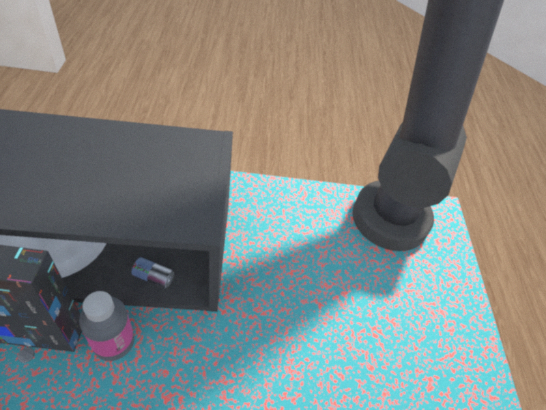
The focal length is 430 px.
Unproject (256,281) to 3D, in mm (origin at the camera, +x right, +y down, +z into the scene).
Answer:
(-24, 111, 619)

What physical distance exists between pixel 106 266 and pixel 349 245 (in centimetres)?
36.2

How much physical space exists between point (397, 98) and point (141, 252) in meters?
2.072

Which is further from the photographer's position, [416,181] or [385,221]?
[385,221]

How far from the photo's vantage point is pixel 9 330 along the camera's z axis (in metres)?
0.489

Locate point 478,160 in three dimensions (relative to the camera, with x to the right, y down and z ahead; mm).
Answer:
(1013, -217, 2110)

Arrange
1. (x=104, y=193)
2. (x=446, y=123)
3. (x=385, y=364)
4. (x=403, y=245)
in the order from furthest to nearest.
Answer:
(x=403, y=245)
(x=385, y=364)
(x=446, y=123)
(x=104, y=193)

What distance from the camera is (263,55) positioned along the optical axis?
2492mm

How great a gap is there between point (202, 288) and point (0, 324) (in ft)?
0.773

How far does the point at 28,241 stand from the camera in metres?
0.600

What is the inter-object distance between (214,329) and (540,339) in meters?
1.438

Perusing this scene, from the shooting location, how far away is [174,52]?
94.59 inches

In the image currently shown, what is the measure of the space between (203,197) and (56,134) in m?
0.211

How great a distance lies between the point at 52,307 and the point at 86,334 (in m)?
0.049

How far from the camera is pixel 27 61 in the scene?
6.949ft

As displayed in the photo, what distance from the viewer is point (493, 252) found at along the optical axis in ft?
5.745

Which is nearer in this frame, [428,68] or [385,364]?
[428,68]

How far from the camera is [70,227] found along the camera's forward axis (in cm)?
45.5

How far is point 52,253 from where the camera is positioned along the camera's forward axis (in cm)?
59.3

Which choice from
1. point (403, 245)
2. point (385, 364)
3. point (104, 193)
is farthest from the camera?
point (403, 245)

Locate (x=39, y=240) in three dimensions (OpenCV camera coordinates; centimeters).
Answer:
(-32.8, 4.9, 60.3)

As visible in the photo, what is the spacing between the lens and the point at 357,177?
6.356 ft

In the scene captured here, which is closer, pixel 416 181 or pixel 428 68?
pixel 428 68
